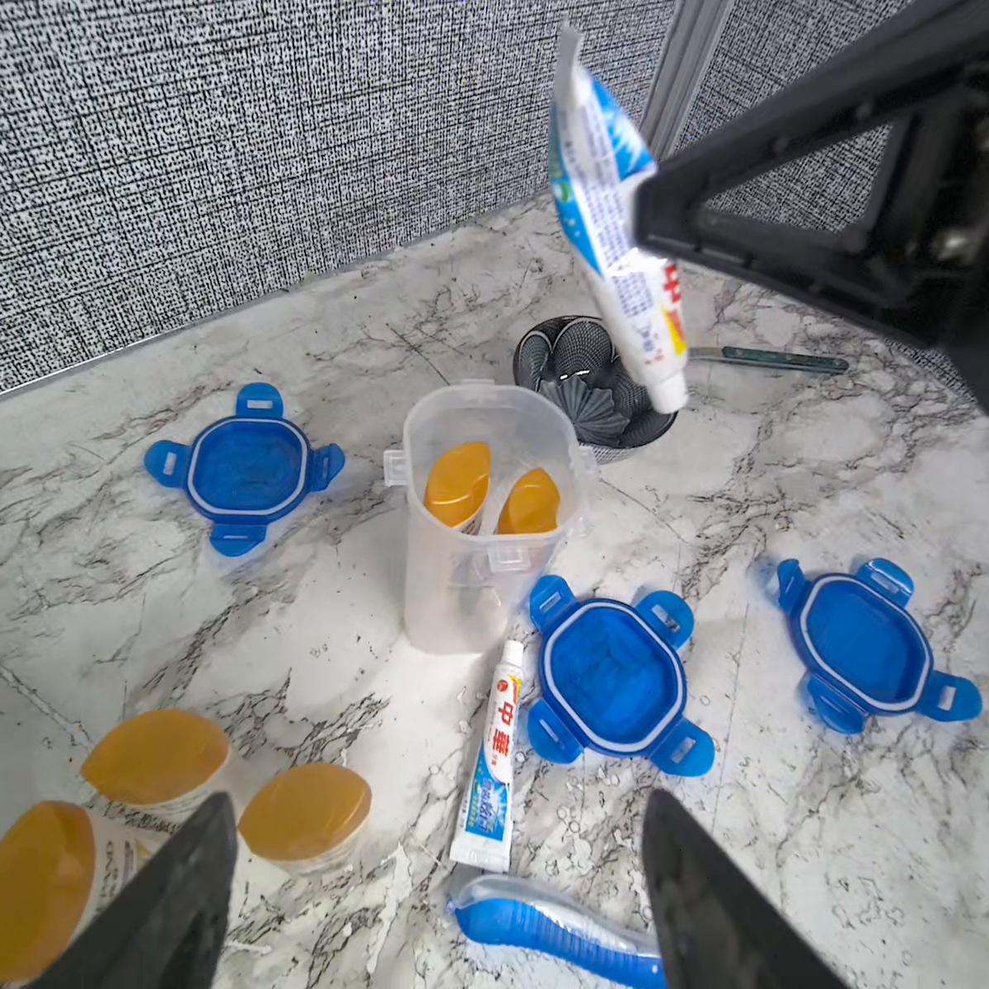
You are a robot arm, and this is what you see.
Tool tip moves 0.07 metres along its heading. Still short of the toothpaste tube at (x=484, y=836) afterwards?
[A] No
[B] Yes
B
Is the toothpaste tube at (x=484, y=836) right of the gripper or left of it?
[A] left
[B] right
B
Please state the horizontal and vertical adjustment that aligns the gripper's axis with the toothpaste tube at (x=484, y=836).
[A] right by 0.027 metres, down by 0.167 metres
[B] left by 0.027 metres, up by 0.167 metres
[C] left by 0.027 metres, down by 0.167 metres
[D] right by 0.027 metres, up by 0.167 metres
A
